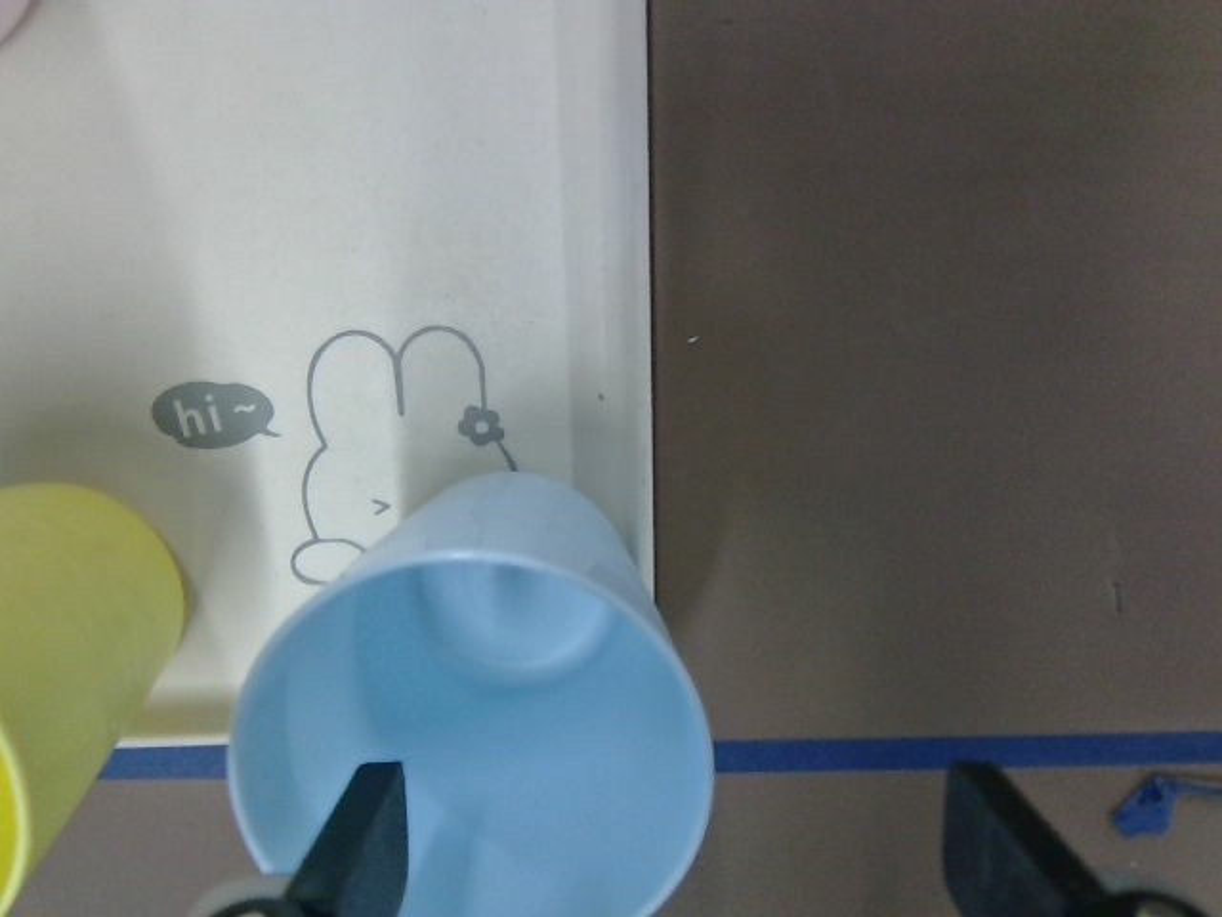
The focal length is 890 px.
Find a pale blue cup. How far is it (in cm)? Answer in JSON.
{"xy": [478, 726], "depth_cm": 20.3}
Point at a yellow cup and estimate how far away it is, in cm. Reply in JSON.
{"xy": [75, 629], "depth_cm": 16.6}
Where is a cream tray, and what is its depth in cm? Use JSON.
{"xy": [478, 209], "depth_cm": 19.9}
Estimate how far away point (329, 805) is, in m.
0.160
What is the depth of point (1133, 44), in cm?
19.6
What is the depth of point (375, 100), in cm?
19.2
